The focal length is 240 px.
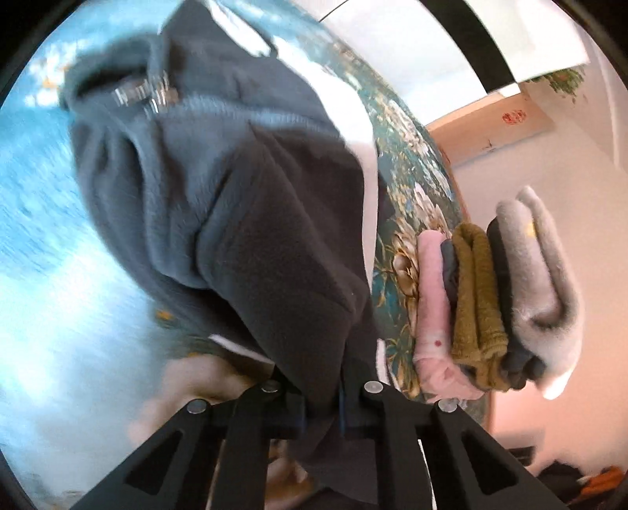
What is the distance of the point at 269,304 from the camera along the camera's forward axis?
0.258 ft

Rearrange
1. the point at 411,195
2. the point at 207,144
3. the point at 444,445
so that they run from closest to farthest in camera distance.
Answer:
the point at 444,445 < the point at 207,144 < the point at 411,195

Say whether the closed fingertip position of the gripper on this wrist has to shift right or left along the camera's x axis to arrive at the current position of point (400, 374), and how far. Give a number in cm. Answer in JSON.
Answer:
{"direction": "right", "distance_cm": 9.4}

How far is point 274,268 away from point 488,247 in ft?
1.01

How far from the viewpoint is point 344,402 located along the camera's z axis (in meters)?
0.07

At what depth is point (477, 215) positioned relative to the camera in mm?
1898

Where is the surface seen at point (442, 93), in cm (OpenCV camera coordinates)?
(81.0, -117.7, 107.4)

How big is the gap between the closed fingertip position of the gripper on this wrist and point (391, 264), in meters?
0.20

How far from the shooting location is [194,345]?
4.83 inches

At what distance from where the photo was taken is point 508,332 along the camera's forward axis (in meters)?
0.19

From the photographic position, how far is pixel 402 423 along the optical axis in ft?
0.19

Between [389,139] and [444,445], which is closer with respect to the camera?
[444,445]

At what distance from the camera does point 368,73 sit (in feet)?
2.30

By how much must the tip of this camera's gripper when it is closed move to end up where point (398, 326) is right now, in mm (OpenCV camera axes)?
(96, 26, 138)

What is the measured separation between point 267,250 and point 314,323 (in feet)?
0.10

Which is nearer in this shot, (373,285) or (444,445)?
(444,445)

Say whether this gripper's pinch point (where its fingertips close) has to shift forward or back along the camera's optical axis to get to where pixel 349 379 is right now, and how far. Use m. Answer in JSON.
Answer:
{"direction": "back", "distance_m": 0.045}

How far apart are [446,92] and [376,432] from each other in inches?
70.21

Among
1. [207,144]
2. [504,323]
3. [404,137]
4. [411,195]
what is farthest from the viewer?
[404,137]

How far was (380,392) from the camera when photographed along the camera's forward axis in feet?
0.24

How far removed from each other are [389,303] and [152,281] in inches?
9.43

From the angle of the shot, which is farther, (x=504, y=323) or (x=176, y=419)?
(x=504, y=323)

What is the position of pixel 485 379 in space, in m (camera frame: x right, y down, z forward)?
(0.243, 0.152, 0.262)

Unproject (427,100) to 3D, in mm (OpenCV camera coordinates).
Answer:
(720, -1145, 1156)

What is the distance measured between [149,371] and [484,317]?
29.9 cm

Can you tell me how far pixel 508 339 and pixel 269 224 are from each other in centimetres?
25.2

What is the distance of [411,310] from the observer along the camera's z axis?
0.30 m
